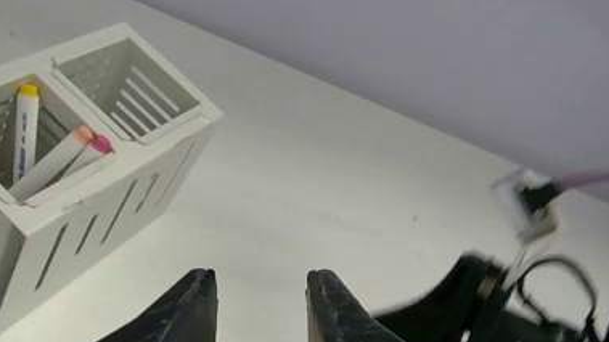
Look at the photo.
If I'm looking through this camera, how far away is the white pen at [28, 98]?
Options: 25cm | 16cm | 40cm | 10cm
40cm
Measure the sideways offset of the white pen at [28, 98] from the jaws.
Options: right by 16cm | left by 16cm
left by 16cm
